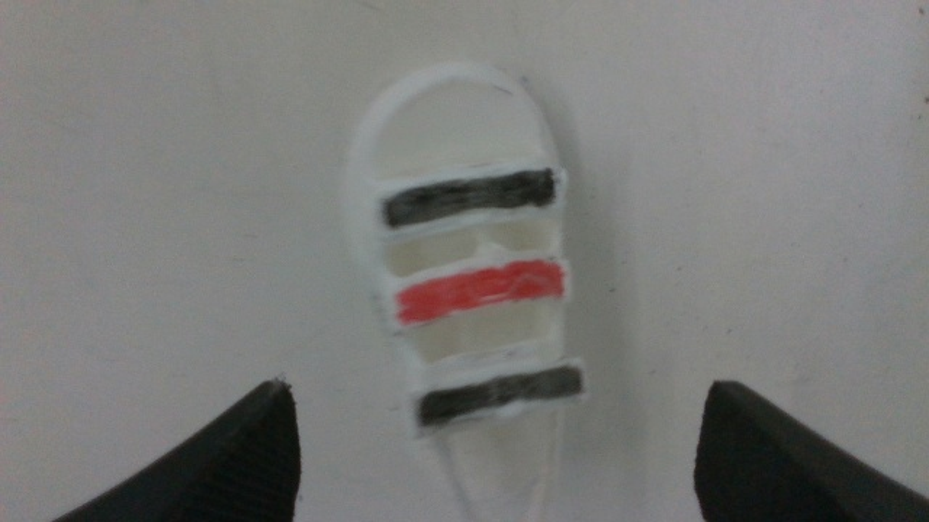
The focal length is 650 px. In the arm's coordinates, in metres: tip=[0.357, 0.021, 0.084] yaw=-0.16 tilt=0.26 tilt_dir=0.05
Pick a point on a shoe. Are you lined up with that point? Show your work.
Shoe: pixel (472, 297)
Spot straight below the gripper: (459, 374)
Gap right in the image ≈ 0.003 m
Gap up in the image ≈ 0.017 m
Image right, in the arm's axes = (cos(yaw), sin(yaw)) = (cos(-0.16), sin(-0.16)) = (0.987, -0.159)
Image up, in the arm's axes = (-sin(yaw), cos(yaw)) = (0.159, 0.987)
Move = gap right × image right + gap up × image up = 0.003 × (0.987, -0.159) + 0.017 × (0.159, 0.987) = (0.006, 0.016) m
Target = tip + move = (0.357, 0.021) + (0.006, 0.016) = (0.363, 0.037) m
Distance to move = √(0.006² + 0.016²) = 0.017 m
Lined up (within 0.02 m)? 0.017 < 0.02, so yes
